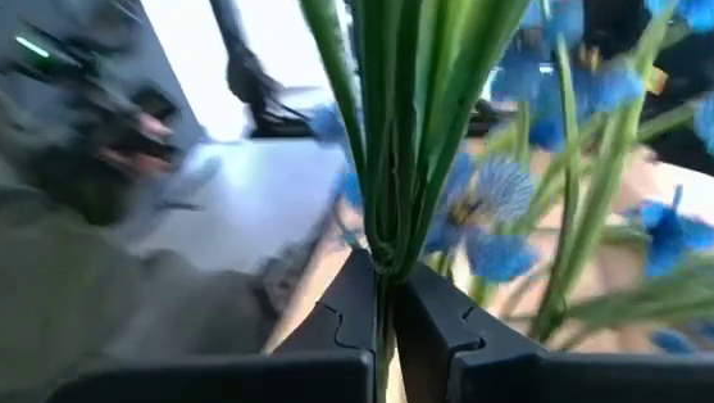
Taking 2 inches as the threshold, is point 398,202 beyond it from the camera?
Yes.
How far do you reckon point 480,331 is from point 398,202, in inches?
They're about 1.2 inches apart.
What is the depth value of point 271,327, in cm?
It's roughly 43.9 centimetres from the lens.
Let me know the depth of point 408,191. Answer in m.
Depth: 0.086 metres.
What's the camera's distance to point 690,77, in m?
0.322 metres from the camera.
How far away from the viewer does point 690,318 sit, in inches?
14.9 inches.
